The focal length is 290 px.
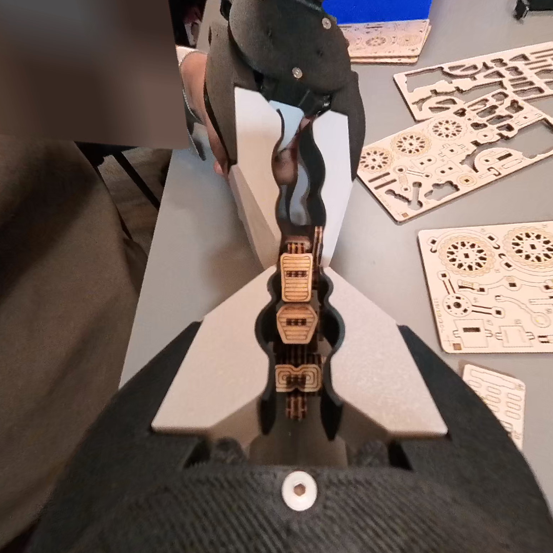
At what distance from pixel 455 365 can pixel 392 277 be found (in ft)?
0.215

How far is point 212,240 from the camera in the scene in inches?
9.61

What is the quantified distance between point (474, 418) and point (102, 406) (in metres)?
0.213

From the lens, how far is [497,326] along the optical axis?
0.153 meters

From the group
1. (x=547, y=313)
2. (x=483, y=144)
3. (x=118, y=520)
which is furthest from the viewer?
(x=483, y=144)

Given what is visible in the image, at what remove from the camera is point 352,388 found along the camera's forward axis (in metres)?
0.070

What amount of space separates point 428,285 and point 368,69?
0.960 ft

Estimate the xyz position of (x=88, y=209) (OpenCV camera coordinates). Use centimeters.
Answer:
(-15.6, -5.5, 26.2)

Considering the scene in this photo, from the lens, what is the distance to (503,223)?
0.625 ft

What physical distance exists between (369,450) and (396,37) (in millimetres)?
461

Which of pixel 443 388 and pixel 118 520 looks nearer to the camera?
pixel 118 520

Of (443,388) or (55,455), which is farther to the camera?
(55,455)

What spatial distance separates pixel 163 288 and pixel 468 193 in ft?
0.800

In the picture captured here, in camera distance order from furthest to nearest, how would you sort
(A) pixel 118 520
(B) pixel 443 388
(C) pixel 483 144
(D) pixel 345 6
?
(D) pixel 345 6 > (C) pixel 483 144 > (B) pixel 443 388 > (A) pixel 118 520

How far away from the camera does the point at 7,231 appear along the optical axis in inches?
7.88

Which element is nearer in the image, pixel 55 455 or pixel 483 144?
pixel 55 455

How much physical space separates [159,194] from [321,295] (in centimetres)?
151.1

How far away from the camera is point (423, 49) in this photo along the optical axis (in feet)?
1.112

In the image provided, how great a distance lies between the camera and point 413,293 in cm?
17.8

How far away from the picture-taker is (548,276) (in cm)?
16.1

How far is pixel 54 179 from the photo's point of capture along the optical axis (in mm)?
240

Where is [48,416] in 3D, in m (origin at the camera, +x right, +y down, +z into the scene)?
(-0.134, 0.084, 0.180)

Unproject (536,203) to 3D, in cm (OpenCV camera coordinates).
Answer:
(18.7, -5.1, 19.3)
